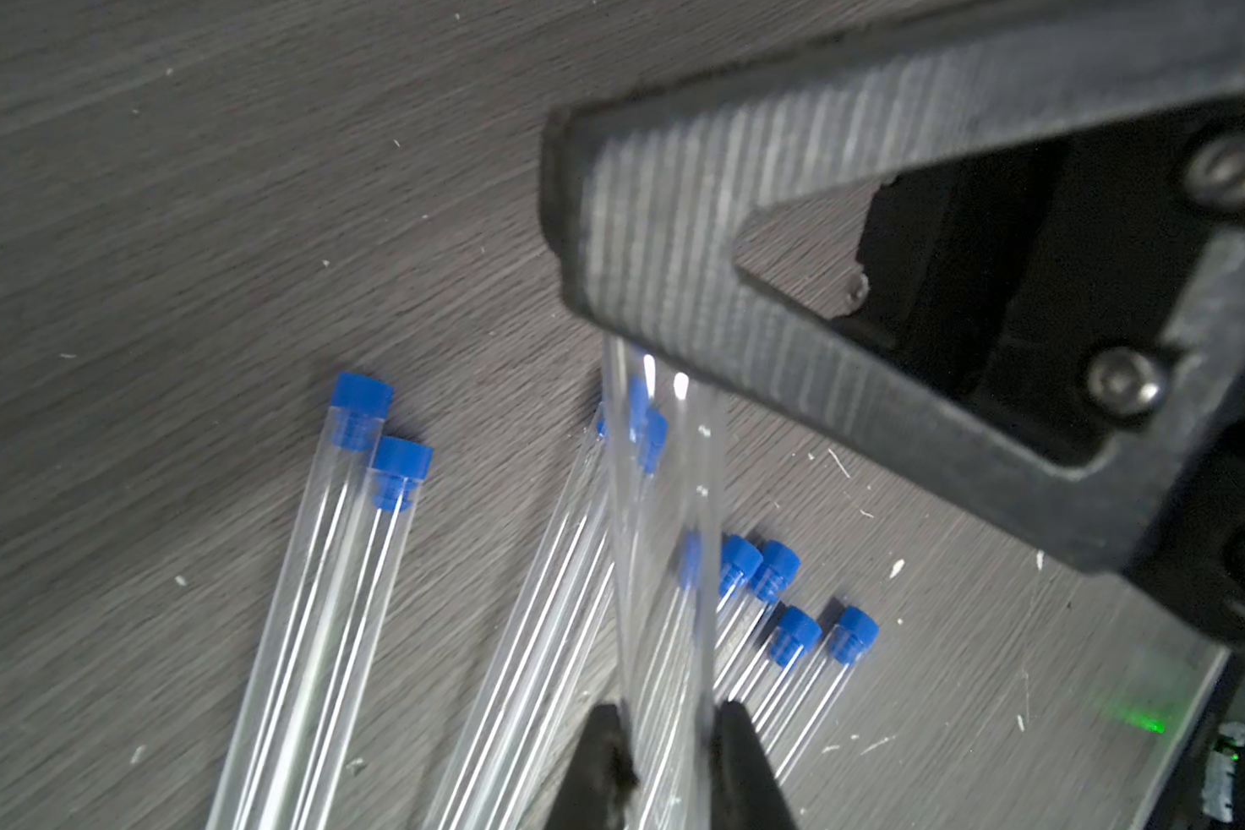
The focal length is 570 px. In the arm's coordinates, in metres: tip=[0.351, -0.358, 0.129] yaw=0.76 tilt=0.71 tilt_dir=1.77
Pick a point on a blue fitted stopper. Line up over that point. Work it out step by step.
Blue fitted stopper: pixel (797, 633)
Where the gripper would land: (515, 618)
Error right in the picture: about 0.109 m
Error up in the picture: about -0.013 m
Picture right, in the arm's axes = (cos(yaw), sin(yaw)) = (cos(0.76), sin(0.76)) = (0.725, 0.689)
Picture up, in the arm's axes = (-sin(yaw), cos(yaw)) = (-0.689, 0.725)
Move = error right * picture right + error up * picture up = 0.109 * (0.725, 0.689) + (-0.013) * (-0.689, 0.725) = (0.088, 0.066) m
New position = tip + move = (0.351, -0.358) + (0.088, 0.066) = (0.439, -0.292) m
Distance to move = sqrt(0.088^2 + 0.066^2) = 0.110 m
Lined up before moving (within 0.02 m)? 0.110 >= 0.02, so no
